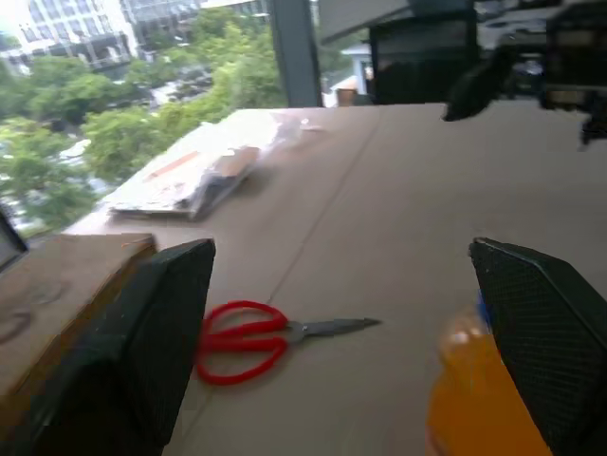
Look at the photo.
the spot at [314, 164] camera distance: 62 centimeters
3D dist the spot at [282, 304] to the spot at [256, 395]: 10 centimeters
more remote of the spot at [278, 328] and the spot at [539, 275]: the spot at [278, 328]
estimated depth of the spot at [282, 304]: 37 centimeters
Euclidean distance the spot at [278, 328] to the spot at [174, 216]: 29 centimeters
